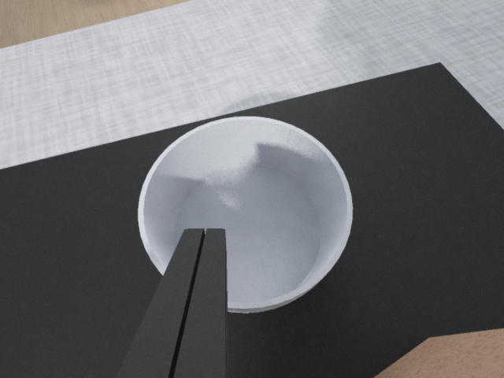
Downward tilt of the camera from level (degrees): 61°
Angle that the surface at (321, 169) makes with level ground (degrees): 86°
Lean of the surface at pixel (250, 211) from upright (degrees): 90°
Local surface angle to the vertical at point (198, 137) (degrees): 1°
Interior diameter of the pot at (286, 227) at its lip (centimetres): 10 cm
